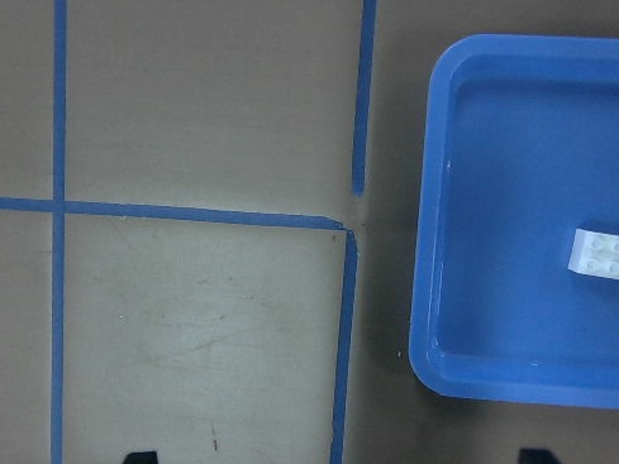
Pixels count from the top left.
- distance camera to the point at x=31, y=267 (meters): 0.484
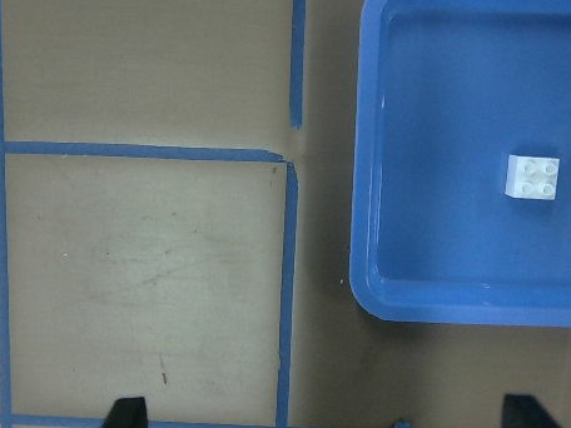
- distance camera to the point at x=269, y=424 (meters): 0.510
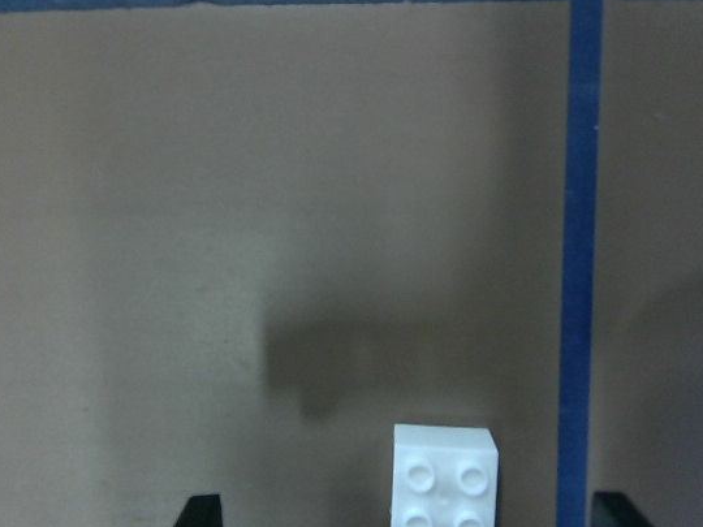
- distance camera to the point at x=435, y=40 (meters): 0.189
